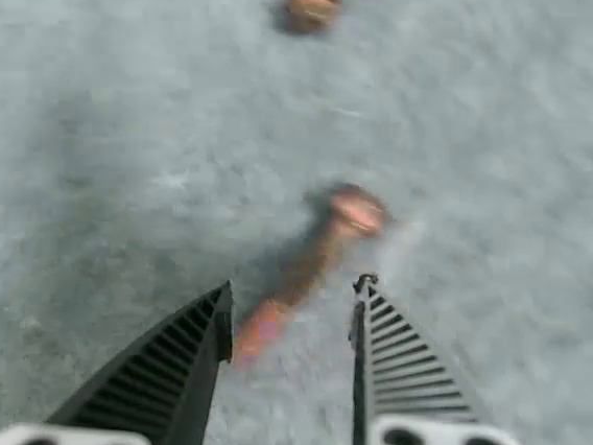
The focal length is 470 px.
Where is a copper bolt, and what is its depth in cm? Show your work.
Pixel: (313, 2)
Endpoints: (288, 1), (338, 1)
Apparent span = 338 - 288 = 50 px
True span: about 1.6 cm
Distance from the camera = focal length * true span / apparent span = 470 * 1.6 / 50 = 15.0 cm
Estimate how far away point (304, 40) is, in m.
0.165
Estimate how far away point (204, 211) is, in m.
0.178
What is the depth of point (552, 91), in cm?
13.9
